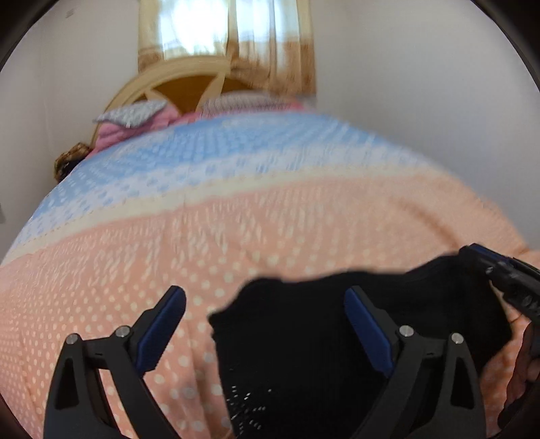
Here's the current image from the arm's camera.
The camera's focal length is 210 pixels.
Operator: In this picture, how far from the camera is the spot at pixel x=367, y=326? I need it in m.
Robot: 0.079 m
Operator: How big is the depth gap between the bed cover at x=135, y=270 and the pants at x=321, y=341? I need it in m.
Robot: 0.121 m
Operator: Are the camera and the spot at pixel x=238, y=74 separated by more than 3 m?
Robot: Nope
